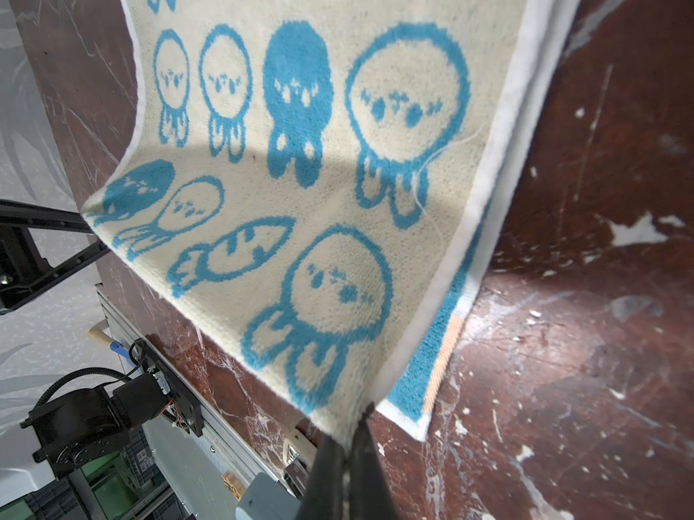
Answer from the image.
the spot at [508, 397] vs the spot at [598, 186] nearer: spot at [598, 186]
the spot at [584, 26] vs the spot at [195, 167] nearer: spot at [584, 26]
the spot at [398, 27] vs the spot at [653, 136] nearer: spot at [653, 136]
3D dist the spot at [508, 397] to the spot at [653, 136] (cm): 10.2
